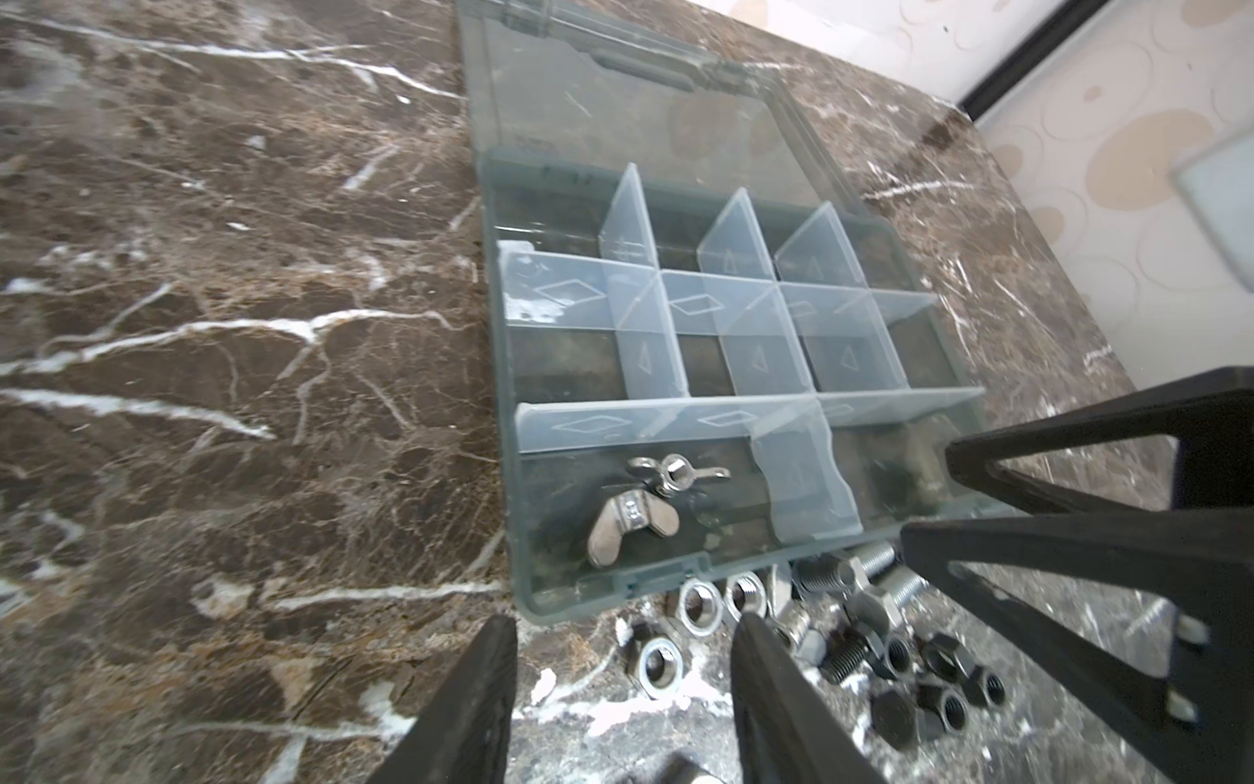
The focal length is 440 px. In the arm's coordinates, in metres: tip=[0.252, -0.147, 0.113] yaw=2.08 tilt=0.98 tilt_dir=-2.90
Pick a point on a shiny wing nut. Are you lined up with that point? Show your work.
Shiny wing nut: pixel (633, 510)
Spot straight below the gripper: (525, 639)
Offset right in the picture ≈ 0.041 m
Offset up in the picture ≈ 0.048 m
Picture right, in the arm's axes = (cos(yaw), sin(yaw)) = (cos(2.08), sin(2.08)) = (-0.487, 0.873)
Picture up, in the arm's axes = (-sin(yaw), cos(yaw)) = (-0.873, -0.487)
Move = offset right * picture right + offset up * picture up = 0.041 * (-0.487, 0.873) + 0.048 * (-0.873, -0.487) = (-0.062, 0.012) m
Target = tip + move = (0.252, -0.147) + (-0.062, 0.012) = (0.190, -0.135) m
Length of the move = sqrt((-0.062)^2 + 0.012^2) = 0.063 m
Lined up (within 0.02 m)? 0.063 >= 0.02, so no
